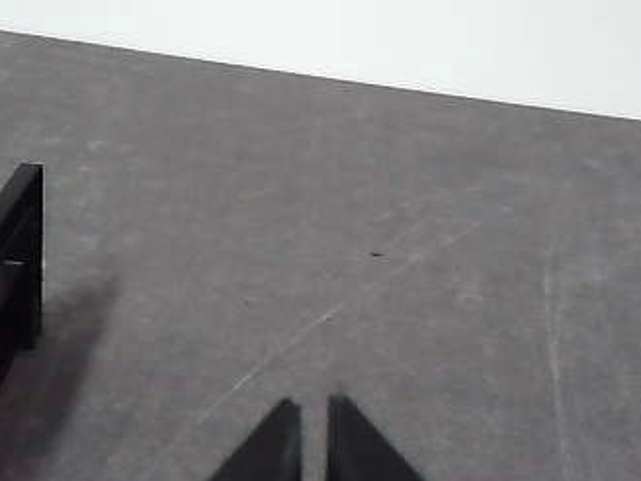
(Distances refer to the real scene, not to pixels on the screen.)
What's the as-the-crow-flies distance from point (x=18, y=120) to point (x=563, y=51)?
Around 430 millimetres
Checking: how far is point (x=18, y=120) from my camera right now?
Around 558 millimetres
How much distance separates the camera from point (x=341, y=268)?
Around 455 millimetres
